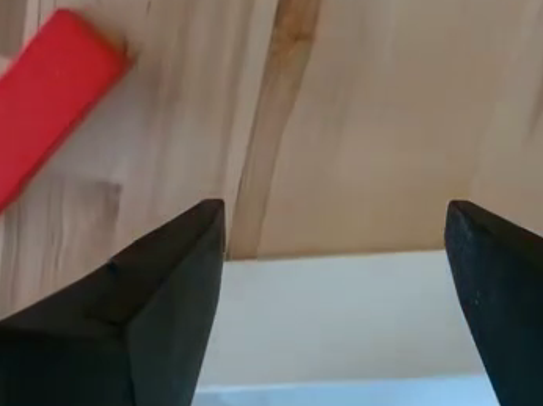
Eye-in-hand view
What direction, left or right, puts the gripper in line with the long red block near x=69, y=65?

left

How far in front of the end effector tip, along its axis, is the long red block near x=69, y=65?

71 millimetres

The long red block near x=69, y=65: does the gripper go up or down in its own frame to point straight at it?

up

